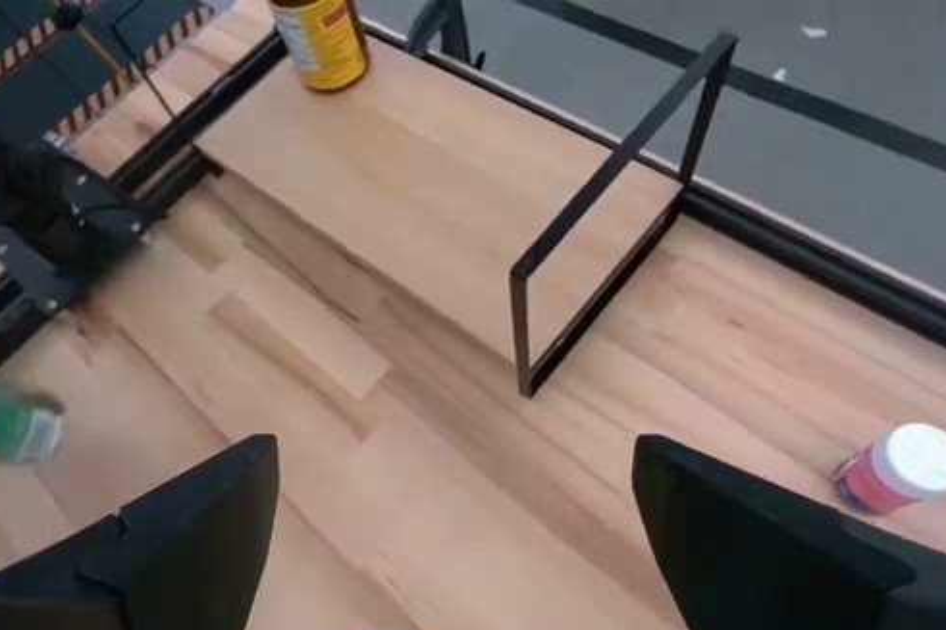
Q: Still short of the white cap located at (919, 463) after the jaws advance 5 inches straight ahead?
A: yes
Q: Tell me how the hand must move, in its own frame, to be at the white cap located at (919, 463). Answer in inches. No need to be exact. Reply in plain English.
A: Move 11 inches to the right, 5 inches down and 8 inches forward.
